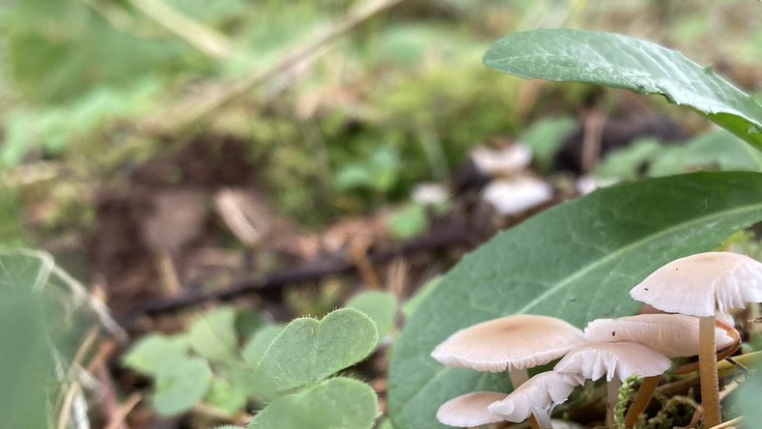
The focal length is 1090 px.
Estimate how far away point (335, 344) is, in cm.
11.5
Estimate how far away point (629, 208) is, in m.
0.146
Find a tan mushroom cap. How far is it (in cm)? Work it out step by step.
Pixel: (656, 333)
Opposite edges: (586, 328), (734, 339)
Apparent size = √((734 − 586)² + (339 − 328)²) = 148 px
Physical size ≈ 1.7 cm
Depth = focal length × physical size ÷ apparent size = 1090 × 1.7 ÷ 148 = 12.5 cm
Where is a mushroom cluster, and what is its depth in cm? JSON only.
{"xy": [612, 359], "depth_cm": 11.6}
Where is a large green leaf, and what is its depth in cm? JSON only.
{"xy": [588, 265], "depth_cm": 14.4}
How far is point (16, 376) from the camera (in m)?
0.089
